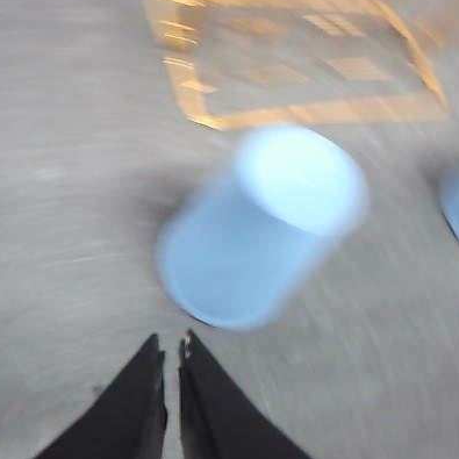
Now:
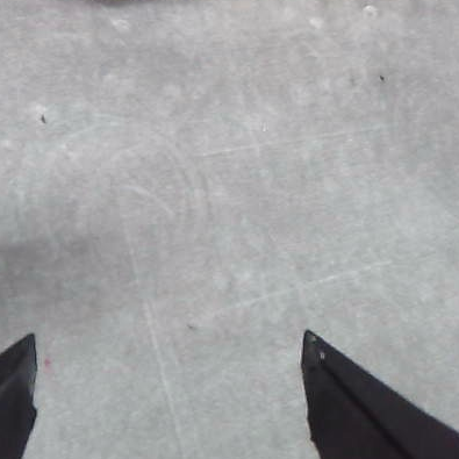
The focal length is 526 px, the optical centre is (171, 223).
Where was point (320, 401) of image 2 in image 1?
on the gripper
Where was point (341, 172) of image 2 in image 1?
[396, 237]
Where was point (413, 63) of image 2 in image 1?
[446, 151]
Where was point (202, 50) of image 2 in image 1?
hidden
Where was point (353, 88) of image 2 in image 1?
[398, 173]
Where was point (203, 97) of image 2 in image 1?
hidden
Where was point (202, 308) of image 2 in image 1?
[292, 345]
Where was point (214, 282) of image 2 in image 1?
[300, 324]
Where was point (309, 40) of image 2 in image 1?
[355, 140]
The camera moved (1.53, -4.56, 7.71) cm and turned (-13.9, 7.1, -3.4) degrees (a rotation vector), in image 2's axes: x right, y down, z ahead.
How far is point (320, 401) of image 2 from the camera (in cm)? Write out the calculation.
In image 1: it moves with the camera, so can't triangulate
Estimated depth ≈ 11.2 cm
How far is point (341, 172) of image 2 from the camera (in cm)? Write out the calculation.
In image 1: (396, 237)
Lens distortion: small
Without the rotation = (396, 237) rotated by (13.9, -7.1, 3.4) degrees = (328, 121)
Disparity in y = 121 - 172 = -51 px
Pixels from centre = 121 - 223 = -102 px
Depth = (focal length × move down - pixels from centre × move ahead) / disparity = (526 × (-4.56) - (-102) × 7.71) / (-51) = (-2398.56 - (-786.42)) / (-51) = -1612.14 / (-51) = 31.6 cm
